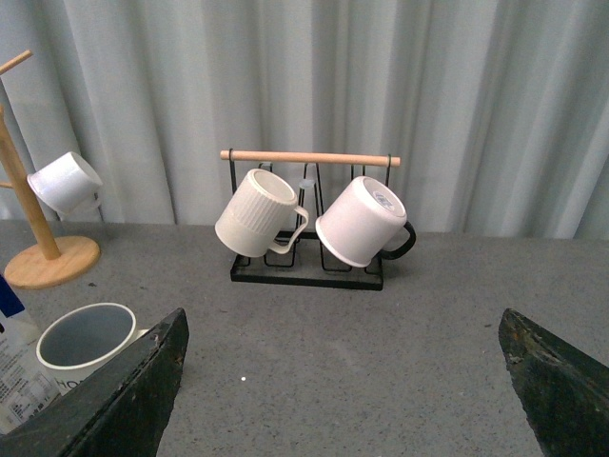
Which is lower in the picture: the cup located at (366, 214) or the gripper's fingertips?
the gripper's fingertips
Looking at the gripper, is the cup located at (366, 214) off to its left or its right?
right
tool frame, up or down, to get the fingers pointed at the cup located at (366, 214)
down
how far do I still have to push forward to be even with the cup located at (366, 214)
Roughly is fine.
336 millimeters
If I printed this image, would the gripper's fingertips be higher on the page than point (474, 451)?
yes
